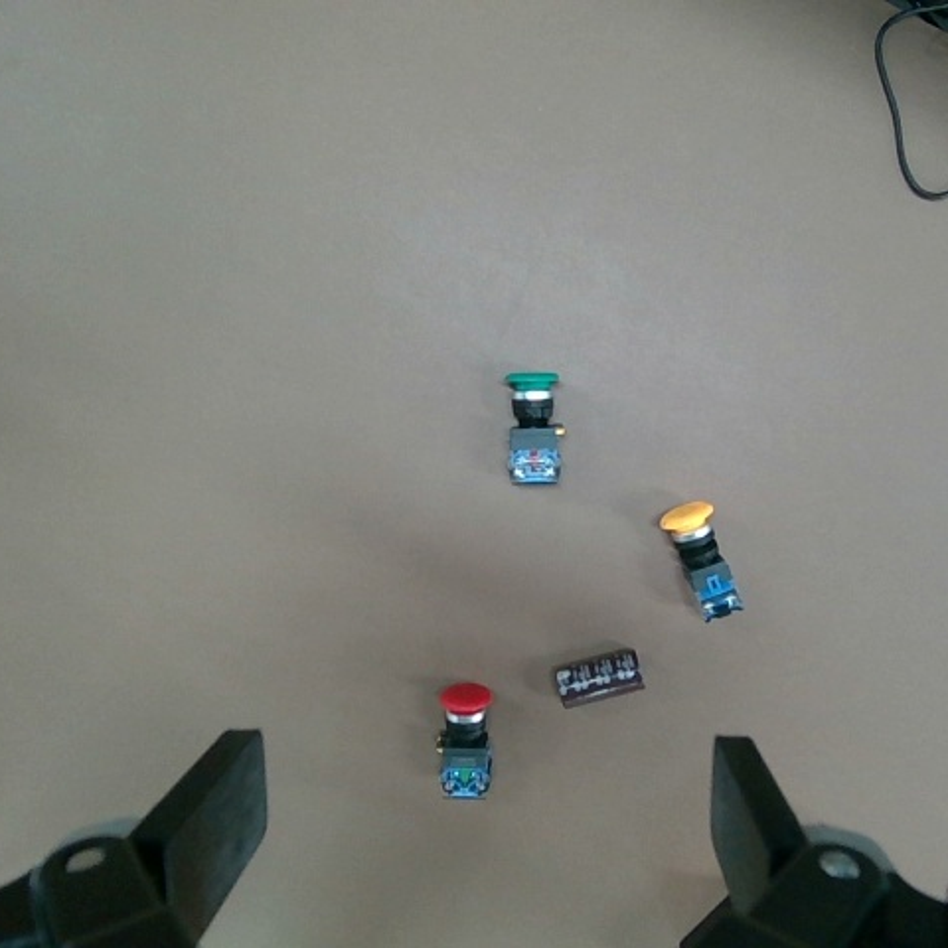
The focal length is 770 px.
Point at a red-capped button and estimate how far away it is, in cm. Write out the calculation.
Position in the image: (465, 700)
Edges: (441, 698), (492, 698)
Size in pixels = 492 - 441 = 51 px
Real size ≈ 3.7 cm
Depth = focal length × real size / size in pixels = 770 × 3.7 / 51 = 55.9 cm
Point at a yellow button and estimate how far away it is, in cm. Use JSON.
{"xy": [692, 514], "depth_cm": 53.2}
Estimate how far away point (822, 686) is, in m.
0.577
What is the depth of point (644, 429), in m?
0.562
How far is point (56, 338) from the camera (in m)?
0.559
